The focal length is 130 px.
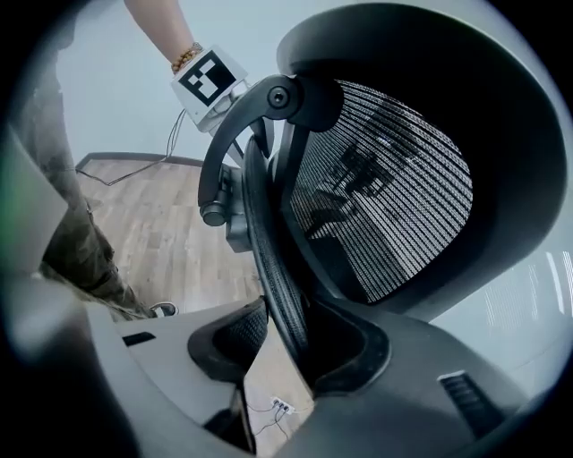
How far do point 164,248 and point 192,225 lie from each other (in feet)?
0.92

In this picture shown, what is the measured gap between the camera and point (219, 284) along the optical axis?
0.81 metres

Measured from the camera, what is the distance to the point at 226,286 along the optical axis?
2.702ft

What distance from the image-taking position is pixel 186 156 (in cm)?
128.2

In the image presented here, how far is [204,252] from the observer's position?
0.88 m

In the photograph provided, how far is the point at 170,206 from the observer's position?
3.093 ft

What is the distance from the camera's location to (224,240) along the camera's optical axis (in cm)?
102.4

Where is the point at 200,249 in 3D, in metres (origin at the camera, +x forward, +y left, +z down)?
(0.881, 0.636, 0.155)

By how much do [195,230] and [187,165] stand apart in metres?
0.98

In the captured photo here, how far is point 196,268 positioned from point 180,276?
0.12m

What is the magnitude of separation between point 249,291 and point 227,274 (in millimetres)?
192

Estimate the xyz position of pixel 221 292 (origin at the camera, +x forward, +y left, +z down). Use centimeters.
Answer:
(78.4, 43.0, 42.0)

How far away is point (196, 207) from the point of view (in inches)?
42.17

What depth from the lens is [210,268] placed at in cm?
83.9

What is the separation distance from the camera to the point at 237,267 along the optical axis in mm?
944

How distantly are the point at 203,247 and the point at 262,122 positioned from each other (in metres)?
0.97

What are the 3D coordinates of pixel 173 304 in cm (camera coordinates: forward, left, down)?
(59.0, 67.1, 45.2)
